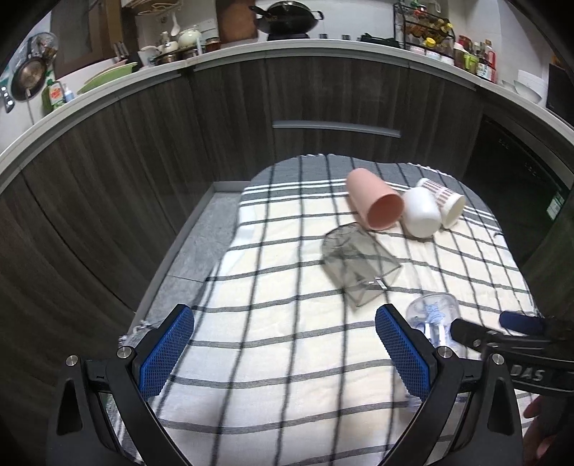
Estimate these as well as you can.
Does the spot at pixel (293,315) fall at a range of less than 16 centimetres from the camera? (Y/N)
N
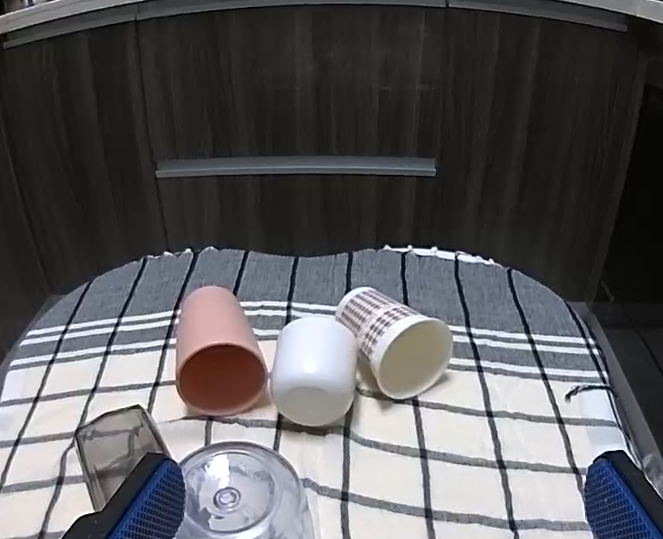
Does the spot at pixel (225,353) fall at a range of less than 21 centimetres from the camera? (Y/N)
N
